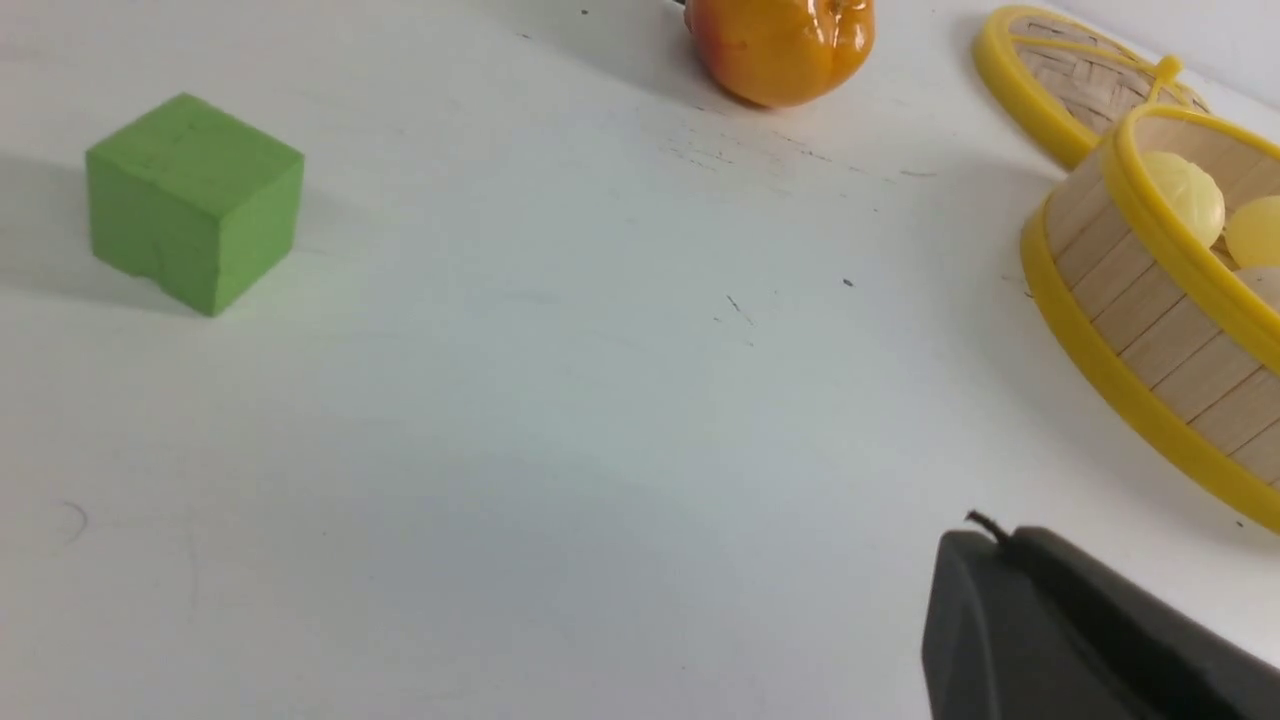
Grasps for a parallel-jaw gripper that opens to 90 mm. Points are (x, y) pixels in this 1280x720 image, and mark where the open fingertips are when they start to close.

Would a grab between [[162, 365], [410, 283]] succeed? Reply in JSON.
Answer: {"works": false, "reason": "slips"}

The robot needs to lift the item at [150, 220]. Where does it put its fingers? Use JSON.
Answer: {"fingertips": [[52, 312], [319, 176]]}

